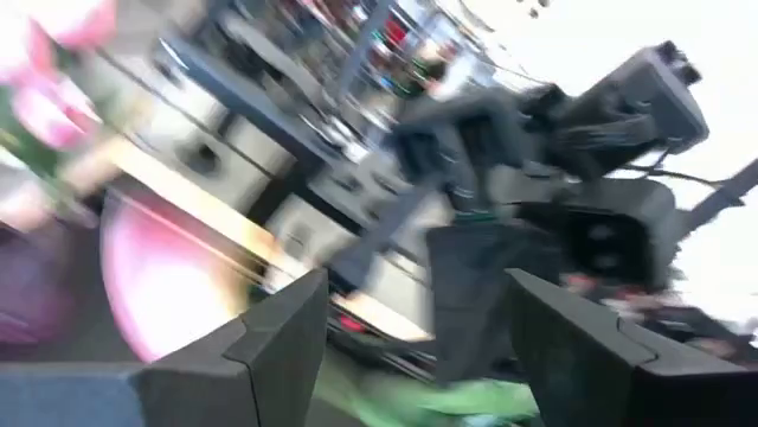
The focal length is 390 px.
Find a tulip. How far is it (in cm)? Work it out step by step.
Location: (53, 112)
Edges: (31, 133), (77, 87)
Span in the image = sqrt((77 - 31)**2 + (133 - 87)**2) = 65 px
True span ~ 3.9 cm
Distance = focal length * true span / span in the image = 390 * 3.9 / 65 = 23.4 cm
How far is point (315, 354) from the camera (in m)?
0.091
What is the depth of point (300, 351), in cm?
7.9
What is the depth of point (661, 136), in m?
0.213
